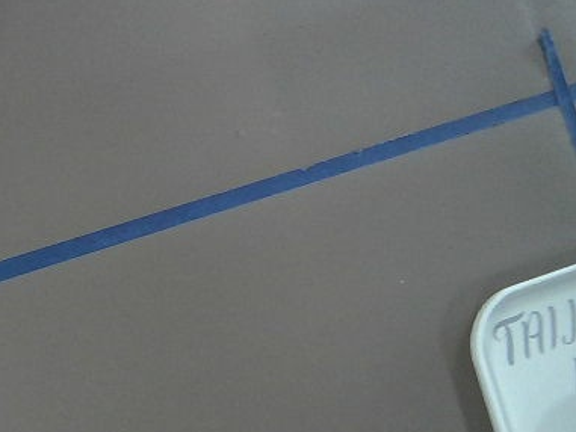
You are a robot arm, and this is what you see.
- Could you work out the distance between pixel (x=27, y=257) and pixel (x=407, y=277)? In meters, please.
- 0.203m.
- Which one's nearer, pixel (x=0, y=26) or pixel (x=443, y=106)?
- Pixel (x=0, y=26).
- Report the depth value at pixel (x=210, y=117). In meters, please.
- 0.377m.
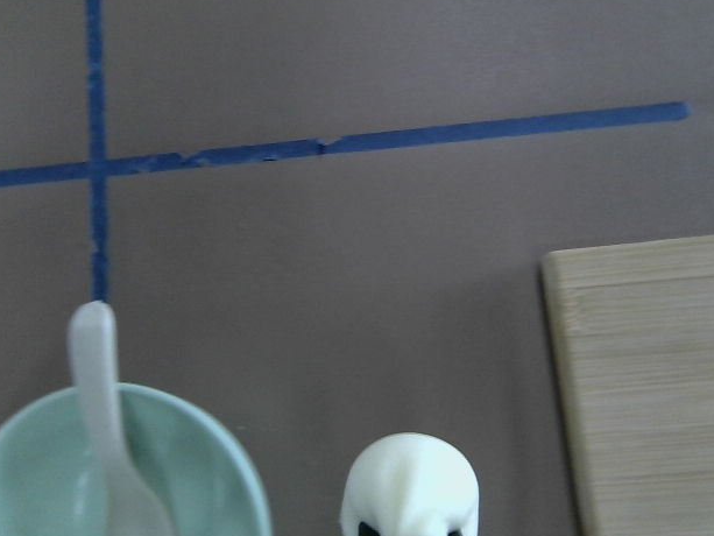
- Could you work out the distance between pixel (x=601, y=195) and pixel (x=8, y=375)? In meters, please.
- 0.332m.
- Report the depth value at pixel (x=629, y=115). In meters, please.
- 0.287m.
